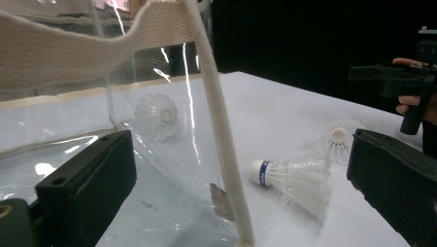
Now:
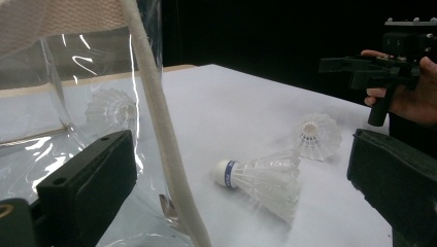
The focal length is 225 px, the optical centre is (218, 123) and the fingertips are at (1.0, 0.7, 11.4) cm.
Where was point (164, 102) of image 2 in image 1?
[223, 103]
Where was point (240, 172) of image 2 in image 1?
[274, 171]
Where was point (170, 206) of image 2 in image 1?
[221, 193]
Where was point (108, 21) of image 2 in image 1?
[178, 37]
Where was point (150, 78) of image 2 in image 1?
[213, 84]
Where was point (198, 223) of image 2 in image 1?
[244, 210]
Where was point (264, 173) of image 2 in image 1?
[298, 172]
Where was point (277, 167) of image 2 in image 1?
[311, 166]
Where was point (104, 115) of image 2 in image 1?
[148, 117]
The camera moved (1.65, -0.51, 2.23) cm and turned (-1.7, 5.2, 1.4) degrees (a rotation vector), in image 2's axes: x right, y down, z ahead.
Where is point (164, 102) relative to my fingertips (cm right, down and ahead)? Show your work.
Same point in image 1: (223, 103)
Lens distortion: small
Without the rotation = (223, 103) rotated by (1.7, -5.2, -1.4) degrees = (202, 96)
Disparity in x = 202 - 164 = 38 px
Pixels from centre = 202 - 218 = -16 px
Depth = (focal length * move right - pixels from centre * move ahead) / disparity = (225 * 1.65 - (-16) * 2.23) / 38 = (371.25 - (-35.68)) / 38 = 406.93 / 38 = 10.7 cm
Right of the camera = (x - centre x) * depth / focal length = (164 - 218) * 10.7 / 225 = -2.6 cm
Down from the camera = (y - centre y) * depth / focal length = (102 - 123) * 10.7 / 225 = -1.0 cm
Offset = (right, down, depth) - fingertips = (-2.6, -1.0, 10.7) - (1.0, 0.7, 11.4) = (-3.6, -1.7, -0.7) cm
Between the fingers? no
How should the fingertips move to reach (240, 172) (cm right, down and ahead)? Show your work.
Same point in image 1: (274, 171)
Lens distortion: small
Without the rotation = (274, 171) rotated by (1.7, -5.2, -1.4) degrees = (254, 162)
Disparity in x = 254 - 240 = 14 px
Pixels from centre = 254 - 218 = 36 px
Depth = (focal length * move right - pixels from centre * move ahead) / disparity = (225 * 1.65 - 36 * 2.23) / 14 = (371.25 - 80.28) / 14 = 290.97 / 14 = 20.8 cm
Right of the camera = (x - centre x) * depth / focal length = (240 - 218) * 20.8 / 225 = 2.0 cm
Down from the camera = (y - centre y) * depth / focal length = (172 - 123) * 20.8 / 225 = 4.5 cm
Offset = (right, down, depth) - fingertips = (2.0, 4.5, 20.8) - (1.0, 0.7, 11.4) = (1.0, 3.8, 9.4) cm
Between the fingers? no
